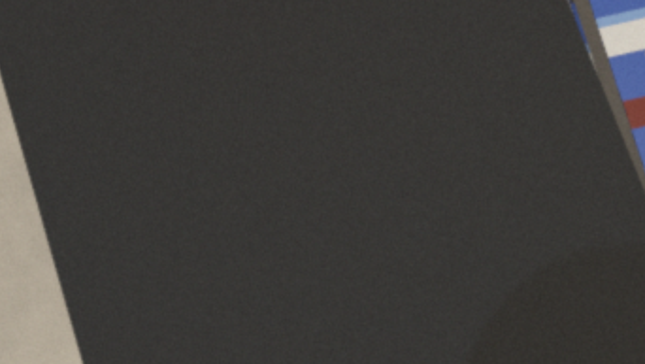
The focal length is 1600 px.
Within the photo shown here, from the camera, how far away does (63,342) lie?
0.595 metres

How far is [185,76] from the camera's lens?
1.545 feet

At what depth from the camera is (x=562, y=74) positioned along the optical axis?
47.4 cm

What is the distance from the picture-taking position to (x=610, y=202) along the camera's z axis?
1.517ft

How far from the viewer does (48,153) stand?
46.2 cm

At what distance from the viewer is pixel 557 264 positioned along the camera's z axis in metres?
0.456
